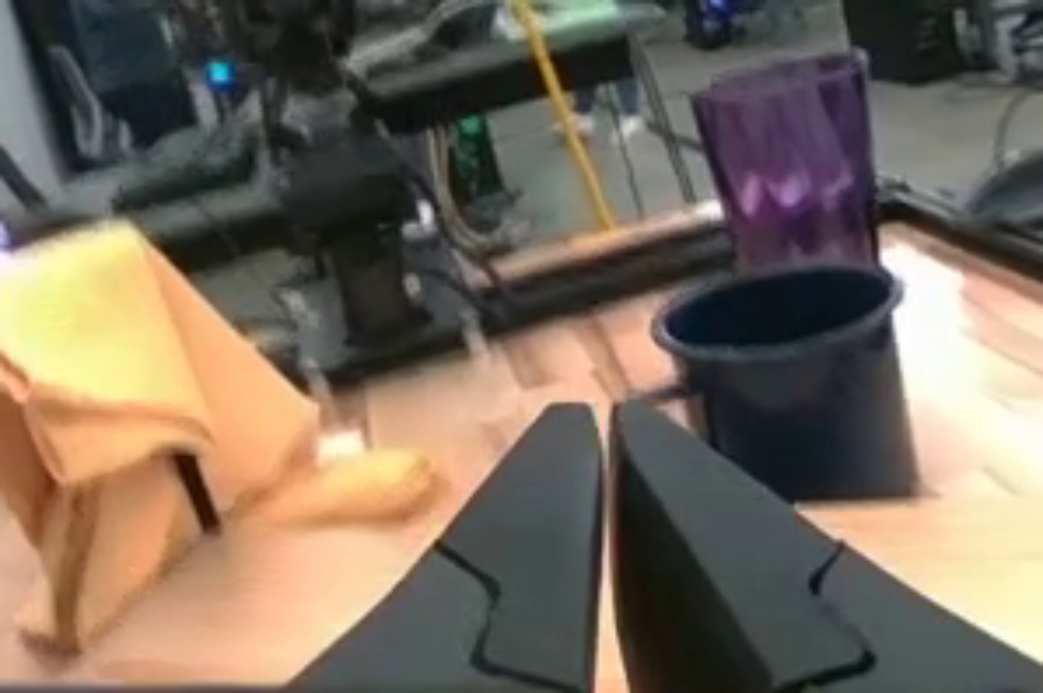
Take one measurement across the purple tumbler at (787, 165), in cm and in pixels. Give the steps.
Real size ≈ 7.6 cm
Opposite edges: (717, 175), (869, 155)
Size in the image = √((869 − 717)² + (175 − 155)²) = 153 px
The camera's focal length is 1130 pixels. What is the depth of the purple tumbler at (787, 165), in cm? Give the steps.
Distance from the camera = focal length × real size / size in the image = 1130 × 7.6 / 153 = 56.1 cm
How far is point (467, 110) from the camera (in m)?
1.165
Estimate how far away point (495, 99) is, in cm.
116.7
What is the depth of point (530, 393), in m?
0.669
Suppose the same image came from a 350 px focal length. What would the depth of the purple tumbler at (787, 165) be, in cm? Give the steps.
Distance from the camera = focal length × real size / size in the image = 350 × 7.6 / 153 = 17.4 cm
